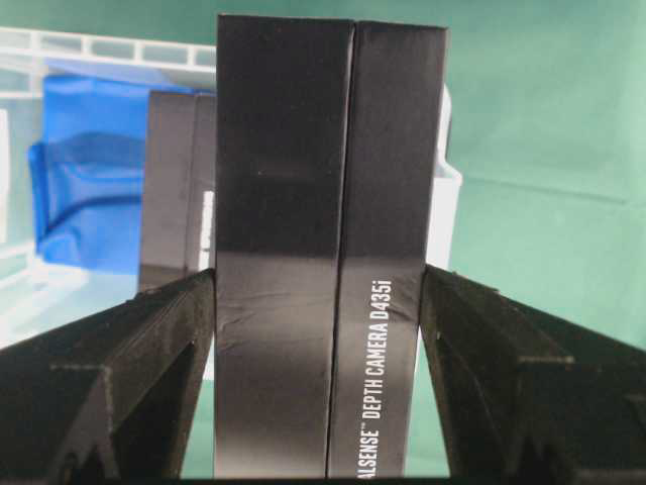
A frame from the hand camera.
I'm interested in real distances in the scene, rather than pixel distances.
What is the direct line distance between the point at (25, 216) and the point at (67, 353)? 47.1 centimetres
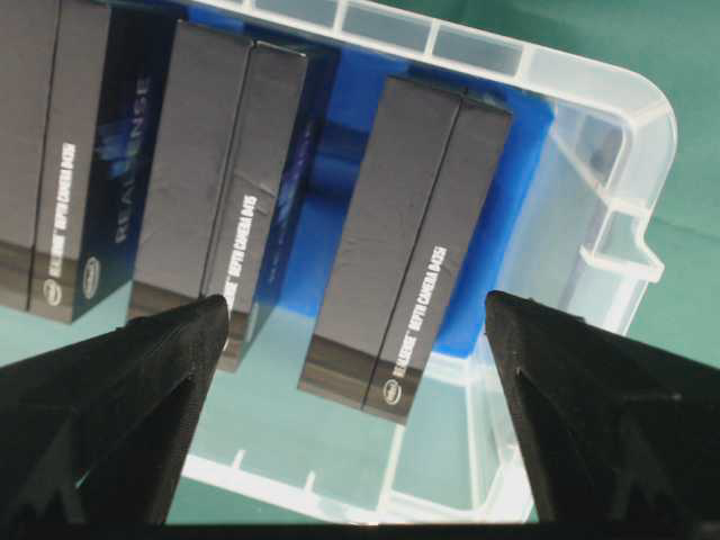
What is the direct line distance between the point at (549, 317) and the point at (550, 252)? 18.3 centimetres
